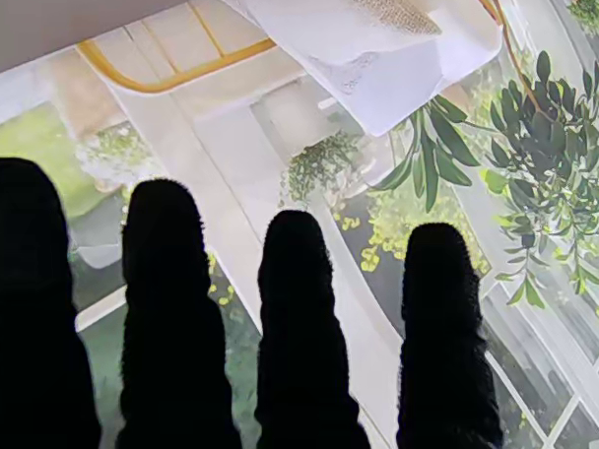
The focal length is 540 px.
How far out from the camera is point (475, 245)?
0.647m

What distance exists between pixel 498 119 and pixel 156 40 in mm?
438

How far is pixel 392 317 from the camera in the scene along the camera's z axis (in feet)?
1.866

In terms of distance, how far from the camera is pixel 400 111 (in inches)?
23.83

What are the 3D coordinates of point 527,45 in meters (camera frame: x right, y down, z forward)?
(0.311, -0.246, 0.752)

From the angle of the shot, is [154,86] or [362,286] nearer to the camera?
[154,86]

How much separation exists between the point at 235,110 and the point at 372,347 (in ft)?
0.892

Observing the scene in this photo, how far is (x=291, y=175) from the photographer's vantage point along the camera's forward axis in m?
0.531

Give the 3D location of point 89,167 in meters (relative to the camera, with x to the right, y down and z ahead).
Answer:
(-0.181, -0.049, 0.451)

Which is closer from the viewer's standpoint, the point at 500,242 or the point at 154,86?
the point at 154,86

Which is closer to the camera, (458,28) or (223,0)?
(223,0)

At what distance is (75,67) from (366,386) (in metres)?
0.407

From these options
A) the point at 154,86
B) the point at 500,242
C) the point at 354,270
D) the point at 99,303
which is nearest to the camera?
the point at 99,303

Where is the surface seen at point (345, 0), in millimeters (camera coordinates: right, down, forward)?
(50, -249, 598)

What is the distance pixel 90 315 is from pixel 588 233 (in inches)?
25.97

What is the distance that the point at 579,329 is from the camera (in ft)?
2.330

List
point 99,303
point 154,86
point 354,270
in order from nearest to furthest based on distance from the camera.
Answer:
point 99,303 < point 154,86 < point 354,270

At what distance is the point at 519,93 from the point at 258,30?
0.380 m

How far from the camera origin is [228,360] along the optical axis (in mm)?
473

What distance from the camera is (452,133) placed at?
2.147ft

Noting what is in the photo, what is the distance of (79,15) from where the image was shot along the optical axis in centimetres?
41.2

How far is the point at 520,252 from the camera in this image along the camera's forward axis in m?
0.684

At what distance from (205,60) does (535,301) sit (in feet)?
1.593
